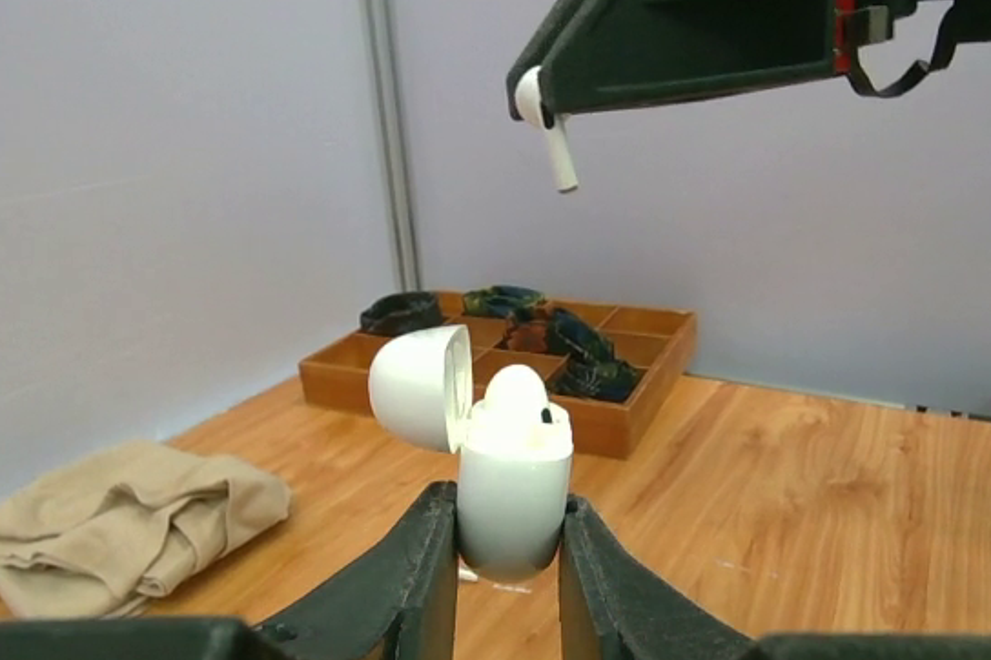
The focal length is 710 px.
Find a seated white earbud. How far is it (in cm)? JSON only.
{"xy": [514, 438], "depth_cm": 12.2}
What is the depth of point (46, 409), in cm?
61.7
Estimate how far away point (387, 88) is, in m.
0.888
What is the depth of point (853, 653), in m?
0.033
